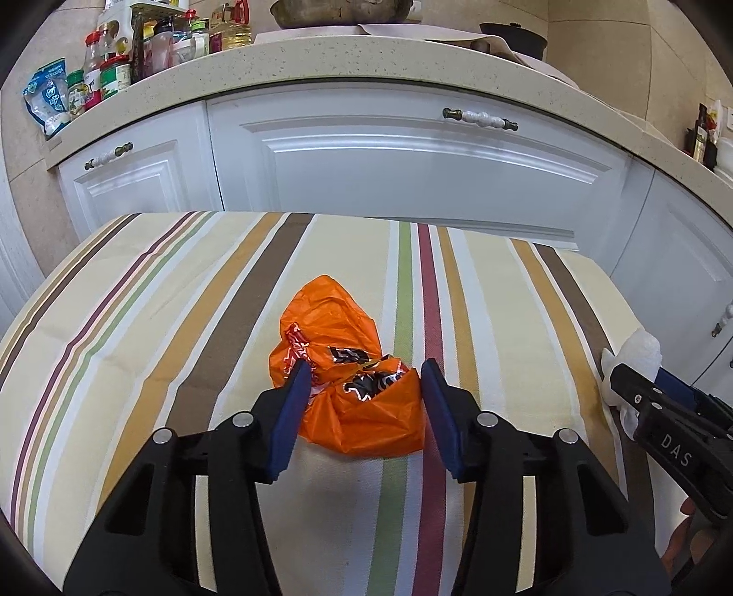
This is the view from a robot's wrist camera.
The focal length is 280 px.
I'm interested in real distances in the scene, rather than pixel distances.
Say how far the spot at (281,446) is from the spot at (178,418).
4.1 inches
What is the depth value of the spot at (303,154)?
14.2 inches
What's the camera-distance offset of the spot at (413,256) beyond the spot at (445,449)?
6.9 inches
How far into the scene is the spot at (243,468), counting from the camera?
2.2 inches
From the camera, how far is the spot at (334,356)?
4.9 inches
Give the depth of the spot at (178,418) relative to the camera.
5.0 inches
